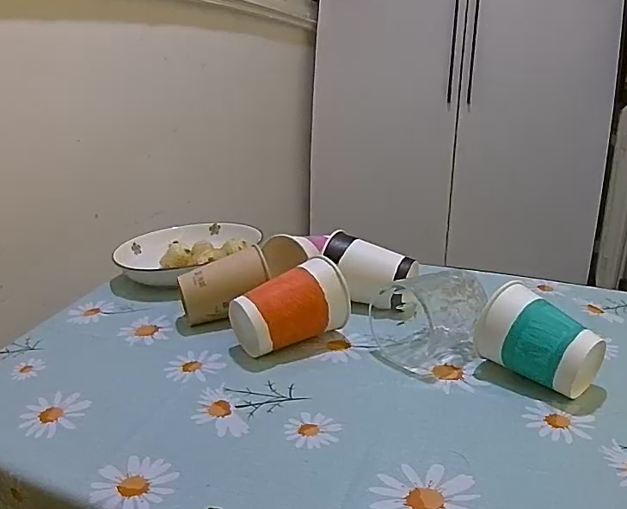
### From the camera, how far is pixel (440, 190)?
174.4 cm

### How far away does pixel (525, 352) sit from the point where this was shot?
37.6 cm

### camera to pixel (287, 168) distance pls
180.4 cm

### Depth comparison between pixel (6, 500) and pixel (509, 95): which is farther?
Pixel (509, 95)

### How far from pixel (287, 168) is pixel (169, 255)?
117.9 cm

